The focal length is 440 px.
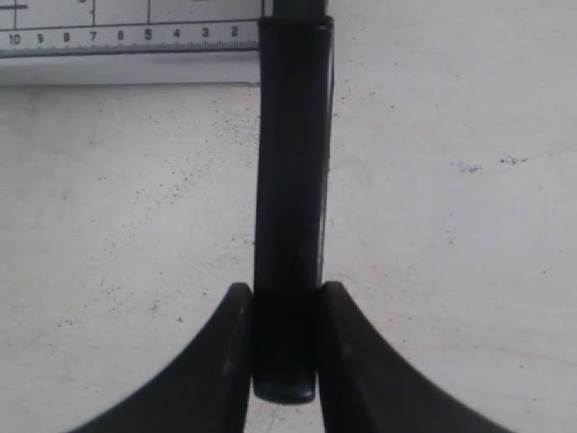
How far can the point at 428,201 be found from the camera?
15.9 cm

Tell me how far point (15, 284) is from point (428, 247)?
6.54 inches

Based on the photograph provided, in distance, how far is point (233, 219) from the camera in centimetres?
17.0

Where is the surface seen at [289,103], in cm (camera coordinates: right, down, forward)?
(0.1, -2.1, 10.0)

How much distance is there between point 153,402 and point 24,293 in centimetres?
15.0

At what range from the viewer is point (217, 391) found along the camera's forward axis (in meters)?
0.069

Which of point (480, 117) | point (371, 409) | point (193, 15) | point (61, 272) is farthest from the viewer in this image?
point (61, 272)

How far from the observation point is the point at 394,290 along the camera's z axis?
16.2 cm

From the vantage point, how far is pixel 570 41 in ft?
0.490

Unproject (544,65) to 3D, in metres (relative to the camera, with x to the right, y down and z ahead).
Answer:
(0.087, -0.044, 0.151)

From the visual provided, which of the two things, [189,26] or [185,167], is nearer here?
[189,26]

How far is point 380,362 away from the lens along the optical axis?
0.076 metres

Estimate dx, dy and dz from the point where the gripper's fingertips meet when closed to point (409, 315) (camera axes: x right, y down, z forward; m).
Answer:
(0.045, 0.011, 0.042)

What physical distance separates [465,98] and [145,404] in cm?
13.8

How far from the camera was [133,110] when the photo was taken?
17.4 cm

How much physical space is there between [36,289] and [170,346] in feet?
0.202

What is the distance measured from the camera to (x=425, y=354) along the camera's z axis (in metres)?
0.162

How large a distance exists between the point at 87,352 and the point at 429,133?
15.9 centimetres

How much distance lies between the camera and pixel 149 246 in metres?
0.176

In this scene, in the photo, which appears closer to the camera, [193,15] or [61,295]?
[193,15]

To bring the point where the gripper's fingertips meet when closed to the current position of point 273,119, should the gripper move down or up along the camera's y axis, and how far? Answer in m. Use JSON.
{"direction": "up", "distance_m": 0.049}

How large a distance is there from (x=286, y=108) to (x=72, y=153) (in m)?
0.117

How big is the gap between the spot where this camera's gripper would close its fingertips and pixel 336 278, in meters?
0.049

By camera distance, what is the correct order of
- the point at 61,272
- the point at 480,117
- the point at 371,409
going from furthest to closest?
the point at 61,272
the point at 480,117
the point at 371,409

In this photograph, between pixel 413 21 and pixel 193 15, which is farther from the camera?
pixel 413 21

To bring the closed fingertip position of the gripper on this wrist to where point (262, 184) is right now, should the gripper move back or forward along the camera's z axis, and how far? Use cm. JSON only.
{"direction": "back", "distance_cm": 1.8}

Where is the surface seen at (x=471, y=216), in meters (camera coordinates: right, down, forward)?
(0.065, 0.007, 0.157)
